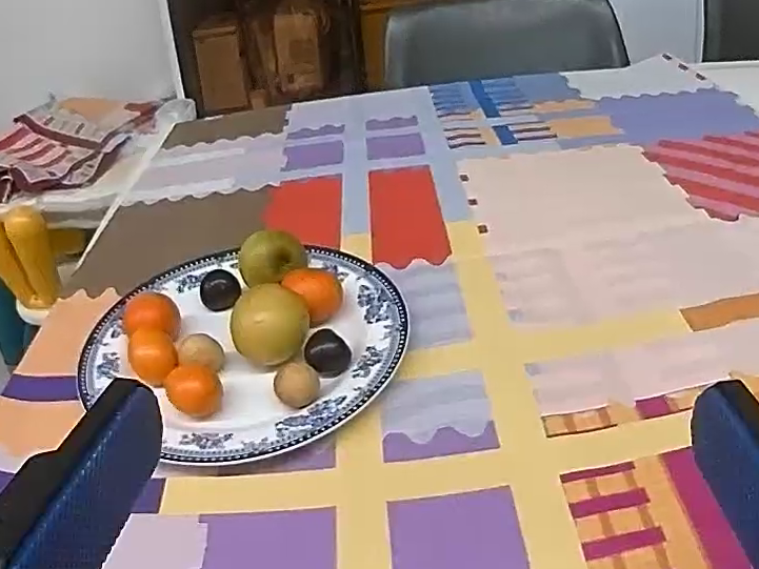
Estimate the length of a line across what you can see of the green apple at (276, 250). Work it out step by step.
Actual size ≈ 4.6 cm
Edge pixels: (239, 271), (297, 239)
Size in pixels = √((297 − 239)² + (271 − 239)²) = 66 px
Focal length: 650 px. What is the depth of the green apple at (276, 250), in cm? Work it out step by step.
Distance from the camera = focal length × actual size / size in pixels = 650 × 4.6 / 66 = 45.3 cm
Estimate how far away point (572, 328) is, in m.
0.398
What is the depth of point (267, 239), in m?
0.433
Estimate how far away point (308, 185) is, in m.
0.621
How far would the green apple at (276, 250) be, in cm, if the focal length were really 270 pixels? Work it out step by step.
Distance from the camera = focal length × actual size / size in pixels = 270 × 4.6 / 66 = 18.8 cm
